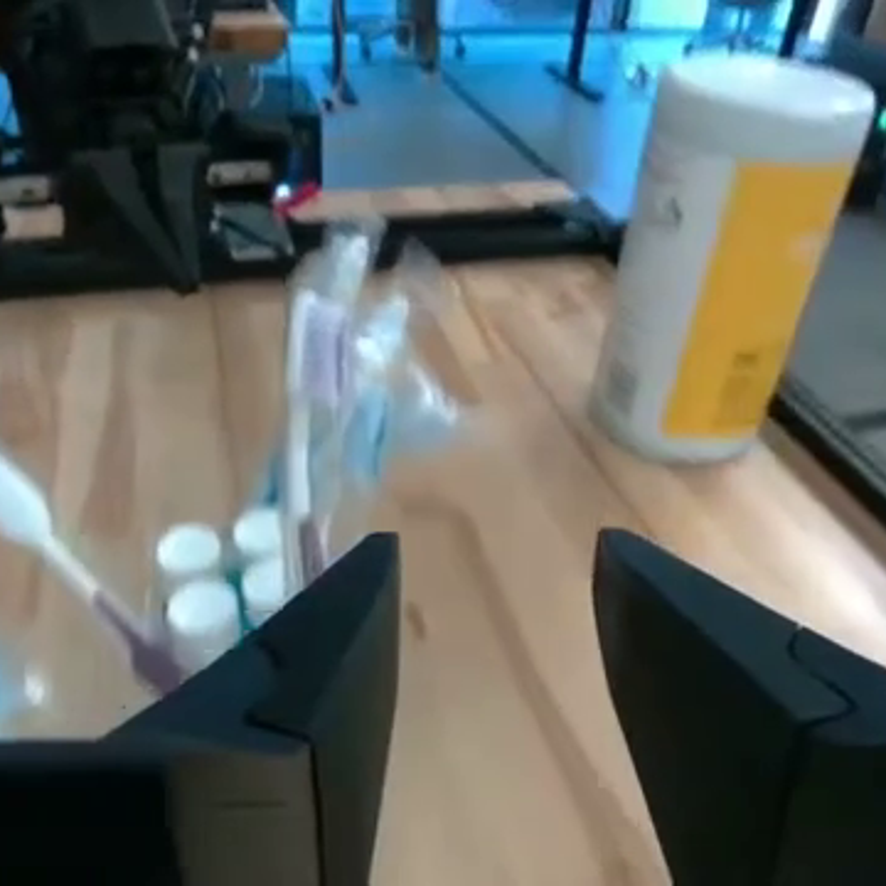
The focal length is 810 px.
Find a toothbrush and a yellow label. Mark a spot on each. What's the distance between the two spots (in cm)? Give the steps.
Toothbrush: at (6, 495), depth ≈ 19.3 cm
Yellow label: at (788, 195), depth ≈ 39.0 cm
Difference across the image ≈ 30.6 cm
Depth difference = 39.0 - 19.3 = 19.7 cm
Total distance = √(difference across the image² + depth difference²) = √(30.6² + 19.7²) = 36.4 cm
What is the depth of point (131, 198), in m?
0.387
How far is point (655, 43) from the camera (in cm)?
451.9
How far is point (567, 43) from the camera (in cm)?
446.9
